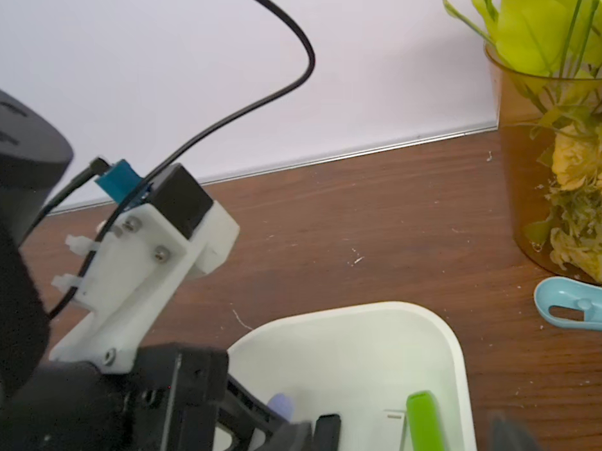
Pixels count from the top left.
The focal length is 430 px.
(1) Depth estimate for the spot at 374,344, please. Measure in centimeters.
Solution: Roughly 30.0 centimeters.
(2) Which has the larger distance to the camera, the spot at 3,13 or the spot at 433,444?
Solution: The spot at 3,13.
(3) In this picture, how far from the camera is the spot at 576,153, in centimeters?
Solution: Roughly 25.5 centimeters.
(4) Could you estimate how far the spot at 483,379 is from the camera, in centimeters?
Solution: Roughly 29.3 centimeters.
